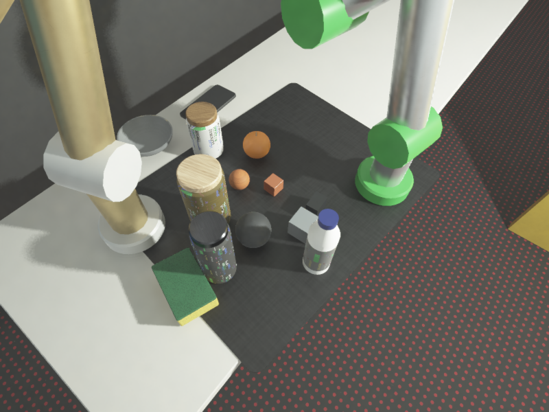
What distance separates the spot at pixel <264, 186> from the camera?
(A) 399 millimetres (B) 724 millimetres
B
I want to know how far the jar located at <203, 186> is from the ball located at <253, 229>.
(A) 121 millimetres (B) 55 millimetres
A
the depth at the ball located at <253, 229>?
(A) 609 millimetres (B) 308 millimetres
A
